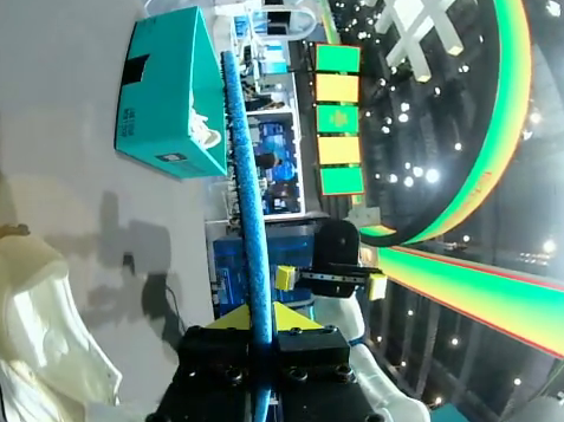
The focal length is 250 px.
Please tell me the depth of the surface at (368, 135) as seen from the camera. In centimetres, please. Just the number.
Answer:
731.6
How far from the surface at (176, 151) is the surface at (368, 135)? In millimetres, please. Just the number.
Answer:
7824
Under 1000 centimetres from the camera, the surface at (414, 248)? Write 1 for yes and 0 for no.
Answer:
1
